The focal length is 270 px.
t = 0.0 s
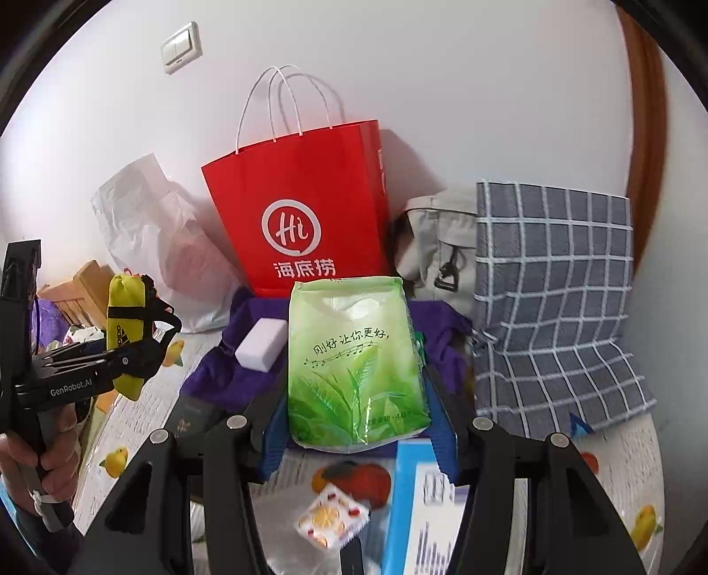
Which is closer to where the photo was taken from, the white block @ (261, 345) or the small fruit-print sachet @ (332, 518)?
the small fruit-print sachet
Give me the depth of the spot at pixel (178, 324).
19 cm
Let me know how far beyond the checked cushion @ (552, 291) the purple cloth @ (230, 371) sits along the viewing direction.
9 cm
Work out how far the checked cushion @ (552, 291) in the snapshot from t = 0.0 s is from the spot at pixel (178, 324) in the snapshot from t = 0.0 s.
39 cm
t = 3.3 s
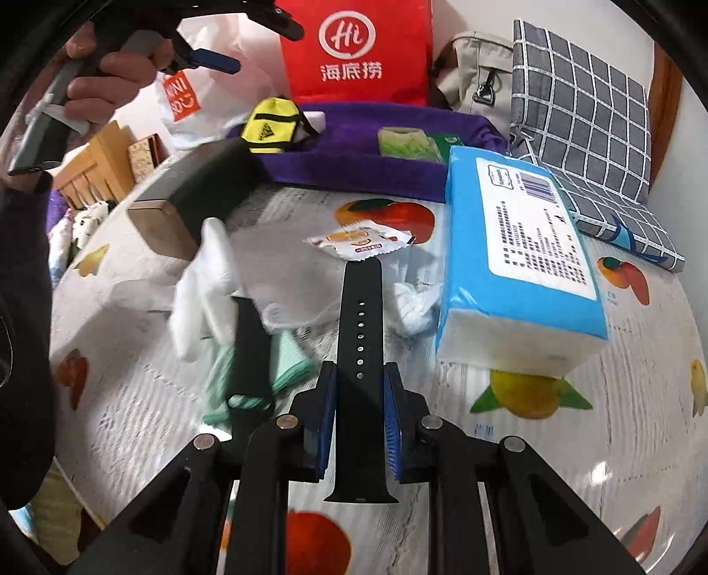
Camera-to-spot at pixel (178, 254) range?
21 cm
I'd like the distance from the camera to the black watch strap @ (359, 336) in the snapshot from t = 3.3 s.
12 cm
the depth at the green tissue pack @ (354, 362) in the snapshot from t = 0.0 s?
10 cm
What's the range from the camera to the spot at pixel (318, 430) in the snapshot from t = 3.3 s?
8 cm
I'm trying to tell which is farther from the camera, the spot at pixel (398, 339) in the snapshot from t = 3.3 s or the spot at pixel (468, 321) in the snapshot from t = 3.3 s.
the spot at pixel (398, 339) in the snapshot from t = 3.3 s
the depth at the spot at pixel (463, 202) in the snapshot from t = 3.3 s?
14 cm
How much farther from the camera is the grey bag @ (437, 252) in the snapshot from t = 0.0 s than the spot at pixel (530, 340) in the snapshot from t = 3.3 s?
25 cm
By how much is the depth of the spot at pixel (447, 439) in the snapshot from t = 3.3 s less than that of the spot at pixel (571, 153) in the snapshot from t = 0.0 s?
23 cm
